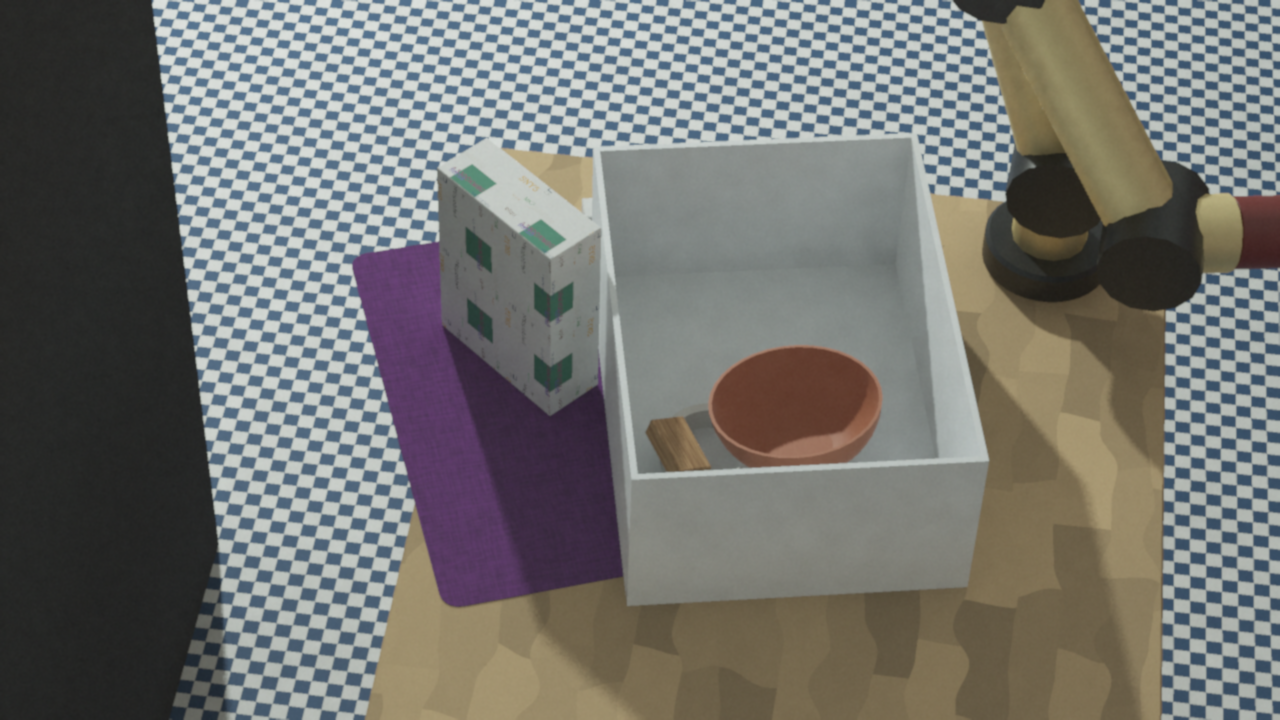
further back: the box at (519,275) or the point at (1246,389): the point at (1246,389)
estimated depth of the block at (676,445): 267 centimetres
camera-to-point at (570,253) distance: 262 centimetres
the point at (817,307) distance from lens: 285 centimetres
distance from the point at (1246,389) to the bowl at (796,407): 120 centimetres
